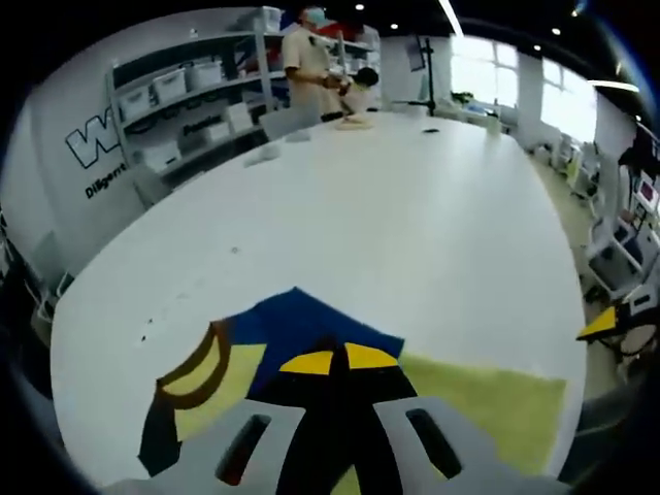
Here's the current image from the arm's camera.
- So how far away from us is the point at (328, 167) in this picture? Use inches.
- 23.1in
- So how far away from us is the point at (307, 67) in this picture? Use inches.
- 40.3in
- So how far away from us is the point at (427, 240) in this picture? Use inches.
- 12.7in
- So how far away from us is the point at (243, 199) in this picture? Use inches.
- 19.6in
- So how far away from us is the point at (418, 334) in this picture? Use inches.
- 8.3in
